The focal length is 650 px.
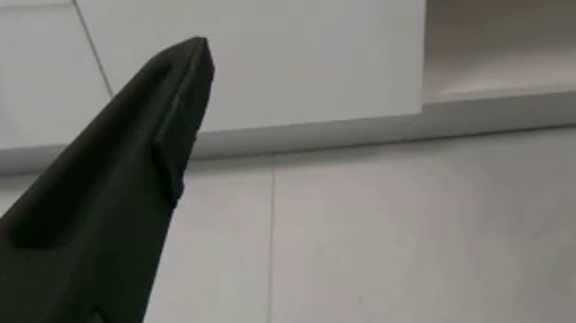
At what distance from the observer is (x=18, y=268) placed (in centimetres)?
8.4

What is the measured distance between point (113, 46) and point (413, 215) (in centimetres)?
41.5

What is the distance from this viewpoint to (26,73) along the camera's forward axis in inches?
31.58

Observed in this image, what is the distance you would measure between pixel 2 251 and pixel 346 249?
75.1 centimetres

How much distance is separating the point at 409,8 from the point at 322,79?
0.139m

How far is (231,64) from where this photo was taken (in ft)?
2.546

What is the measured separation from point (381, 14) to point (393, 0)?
2.2 cm

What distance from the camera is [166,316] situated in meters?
0.804

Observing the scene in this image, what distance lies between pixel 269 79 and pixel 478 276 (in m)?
0.347

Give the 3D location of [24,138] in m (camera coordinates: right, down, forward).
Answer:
(-0.317, -0.032, 0.875)

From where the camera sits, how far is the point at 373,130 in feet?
2.921

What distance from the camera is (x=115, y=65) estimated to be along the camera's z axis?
78.6 cm

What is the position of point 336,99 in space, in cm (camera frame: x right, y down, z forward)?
(6.1, -7.6, 79.7)

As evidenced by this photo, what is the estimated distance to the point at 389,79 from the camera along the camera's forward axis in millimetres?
790

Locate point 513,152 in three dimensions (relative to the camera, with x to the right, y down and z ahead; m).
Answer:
(0.315, -0.010, 0.870)

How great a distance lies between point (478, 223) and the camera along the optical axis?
2.680 feet

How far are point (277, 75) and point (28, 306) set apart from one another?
2.343 feet

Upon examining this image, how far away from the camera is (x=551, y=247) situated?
784mm
